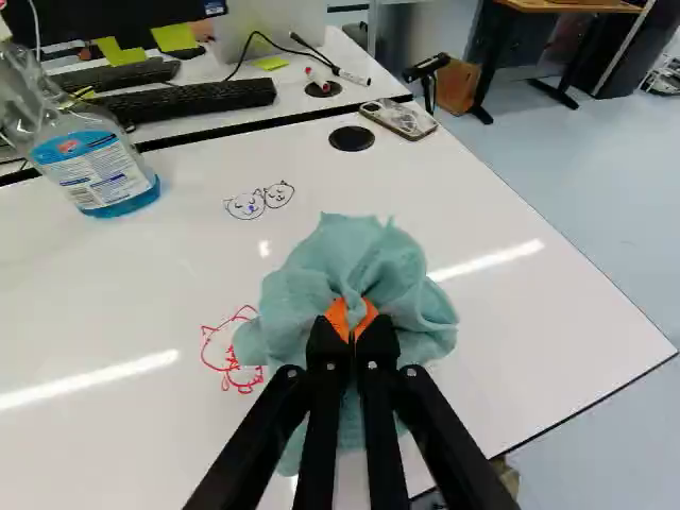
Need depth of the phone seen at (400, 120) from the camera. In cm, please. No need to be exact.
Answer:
Estimated at 51 cm.
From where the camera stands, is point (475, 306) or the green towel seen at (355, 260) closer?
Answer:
The green towel seen at (355, 260) is nearer.
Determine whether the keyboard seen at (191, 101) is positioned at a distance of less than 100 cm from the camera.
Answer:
Yes
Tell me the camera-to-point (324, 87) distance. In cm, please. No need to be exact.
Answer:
Approximately 58 cm.
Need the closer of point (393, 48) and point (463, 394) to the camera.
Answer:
Point (463, 394), it seems.
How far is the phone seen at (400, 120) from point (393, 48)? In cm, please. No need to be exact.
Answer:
About 224 cm, straight-line.
